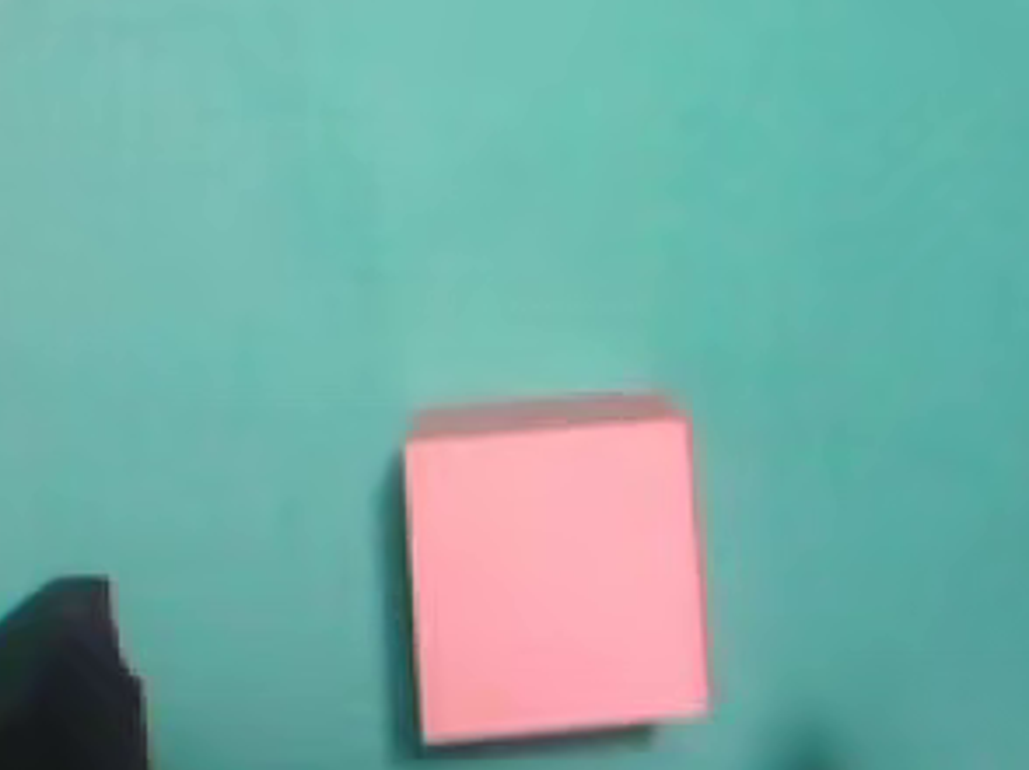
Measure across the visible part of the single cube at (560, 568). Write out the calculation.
Physical size ≈ 3.1 cm
Edges: (403, 580), (706, 558)
Size in the image = √((706 - 403)² + (580 - 558)²) = 304 px
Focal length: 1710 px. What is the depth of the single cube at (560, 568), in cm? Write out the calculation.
Depth = focal length · physical size / size in the image = 1710 · 3.1 / 304 = 17.4 cm
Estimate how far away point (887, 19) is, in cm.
20.6
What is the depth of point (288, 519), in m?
0.199
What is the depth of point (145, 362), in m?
0.199
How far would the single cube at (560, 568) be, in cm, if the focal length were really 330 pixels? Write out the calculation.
Depth = focal length · physical size / size in the image = 330 · 3.1 / 304 = 3.4 cm
